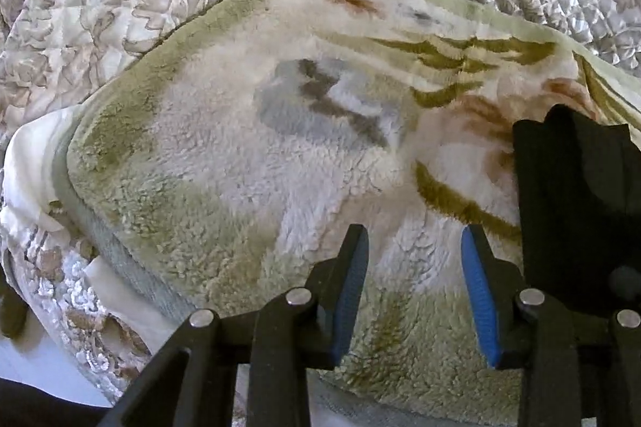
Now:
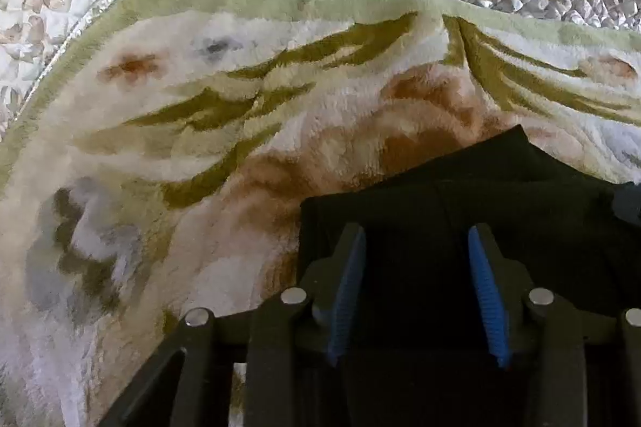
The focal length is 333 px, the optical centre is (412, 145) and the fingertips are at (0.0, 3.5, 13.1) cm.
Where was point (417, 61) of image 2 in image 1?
[562, 75]
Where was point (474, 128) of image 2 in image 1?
[598, 121]
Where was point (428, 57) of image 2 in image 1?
[568, 75]
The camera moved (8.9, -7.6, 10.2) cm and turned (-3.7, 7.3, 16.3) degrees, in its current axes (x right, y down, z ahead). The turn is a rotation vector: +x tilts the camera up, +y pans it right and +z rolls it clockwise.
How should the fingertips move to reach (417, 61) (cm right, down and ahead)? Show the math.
Same point in image 1: (562, 75)
Lens distortion: too large to triangulate
Estimated depth ≈ 25.4 cm
Right of the camera ≈ 0.4 cm
Down from the camera ≈ -6.6 cm
Offset = (right, down, depth) - fingertips = (0.4, -6.6, 25.4) - (0.0, 3.5, 13.1) = (0.4, -10.1, 12.3) cm
Between the fingers? no
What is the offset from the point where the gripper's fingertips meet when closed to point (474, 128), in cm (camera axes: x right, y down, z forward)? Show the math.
Same point in image 1: (598, 121)
Lens distortion: too large to triangulate
Estimated depth ≈ 20.8 cm
Right of the camera = (x - centre x) * depth / focal length = (474 - 412) * 20.8 / 333 = 3.9 cm
Down from the camera = (y - centre y) * depth / focal length = (128 - 145) * 20.8 / 333 = -1.1 cm
Offset = (right, down, depth) - fingertips = (3.9, -1.1, 20.8) - (0.0, 3.5, 13.1) = (3.9, -4.6, 7.7) cm
Between the fingers? no
